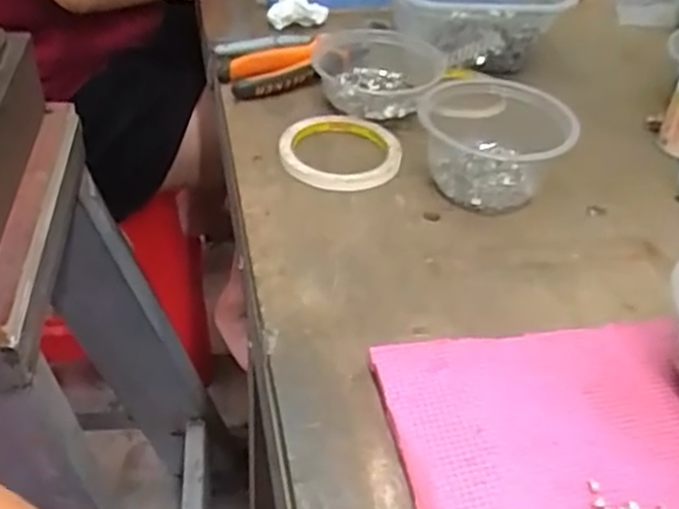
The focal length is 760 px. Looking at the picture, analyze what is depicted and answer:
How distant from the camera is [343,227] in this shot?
0.546 m

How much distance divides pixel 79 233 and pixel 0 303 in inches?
11.24

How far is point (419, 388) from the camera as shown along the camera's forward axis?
425mm

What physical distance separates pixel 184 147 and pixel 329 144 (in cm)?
39.8

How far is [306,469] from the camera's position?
394 mm

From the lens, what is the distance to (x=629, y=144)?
2.225 ft

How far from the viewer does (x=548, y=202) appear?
58.7 cm

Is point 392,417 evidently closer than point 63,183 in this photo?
Yes

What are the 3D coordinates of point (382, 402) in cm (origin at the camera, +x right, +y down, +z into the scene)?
(2.4, 8.2, 42.3)

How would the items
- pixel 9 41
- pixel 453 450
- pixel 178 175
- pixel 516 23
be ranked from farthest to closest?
pixel 178 175
pixel 516 23
pixel 9 41
pixel 453 450

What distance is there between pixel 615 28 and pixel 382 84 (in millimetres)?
377

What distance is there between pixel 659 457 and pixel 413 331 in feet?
0.498

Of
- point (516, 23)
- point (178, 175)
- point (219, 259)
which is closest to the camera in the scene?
point (516, 23)

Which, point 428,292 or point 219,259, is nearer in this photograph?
point 428,292

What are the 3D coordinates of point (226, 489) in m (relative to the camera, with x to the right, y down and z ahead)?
(-0.169, 0.353, 1.133)

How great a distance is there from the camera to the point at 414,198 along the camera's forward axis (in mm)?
570

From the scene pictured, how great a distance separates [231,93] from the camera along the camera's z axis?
0.662 metres

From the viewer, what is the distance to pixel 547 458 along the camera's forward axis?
0.397 metres

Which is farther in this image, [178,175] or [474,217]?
[178,175]

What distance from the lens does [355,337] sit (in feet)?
1.538

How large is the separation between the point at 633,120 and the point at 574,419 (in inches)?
14.79

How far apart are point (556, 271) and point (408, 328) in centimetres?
12.4

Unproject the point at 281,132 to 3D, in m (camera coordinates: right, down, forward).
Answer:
(-0.049, -0.103, 0.640)
